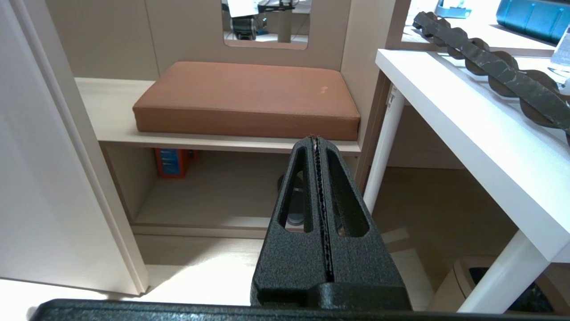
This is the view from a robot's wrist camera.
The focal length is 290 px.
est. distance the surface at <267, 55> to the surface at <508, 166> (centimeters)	101.0
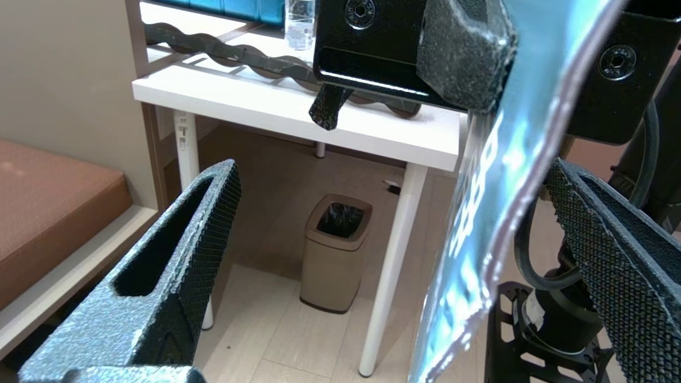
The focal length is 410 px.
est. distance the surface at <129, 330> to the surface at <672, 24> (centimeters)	15.8
